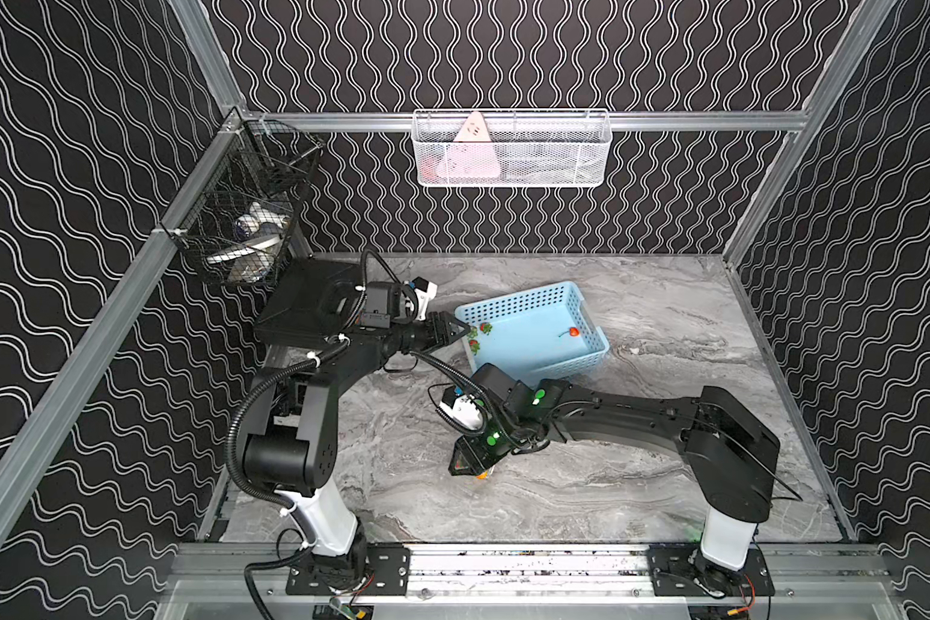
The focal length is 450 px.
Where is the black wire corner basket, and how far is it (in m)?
(249, 191), 1.025 m
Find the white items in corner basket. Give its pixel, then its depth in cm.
(260, 230), 88.4 cm
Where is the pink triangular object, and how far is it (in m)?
(471, 154), 0.874 m
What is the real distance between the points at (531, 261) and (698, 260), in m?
0.46
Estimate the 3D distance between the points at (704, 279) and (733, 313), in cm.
11.6
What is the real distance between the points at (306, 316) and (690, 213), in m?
0.98
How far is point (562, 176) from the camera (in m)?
0.92
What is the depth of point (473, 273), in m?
1.19
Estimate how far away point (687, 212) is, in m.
1.16
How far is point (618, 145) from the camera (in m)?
1.03
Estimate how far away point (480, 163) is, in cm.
89.2
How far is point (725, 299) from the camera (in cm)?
113.7
